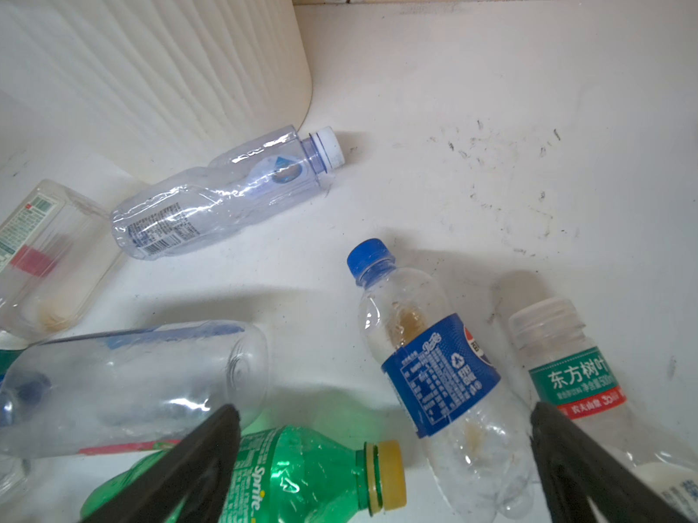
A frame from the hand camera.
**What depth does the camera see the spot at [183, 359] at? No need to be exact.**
7 inches.

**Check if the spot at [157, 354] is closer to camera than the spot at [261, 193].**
Yep.

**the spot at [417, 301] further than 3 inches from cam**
Yep.

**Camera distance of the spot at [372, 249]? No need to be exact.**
8 inches.

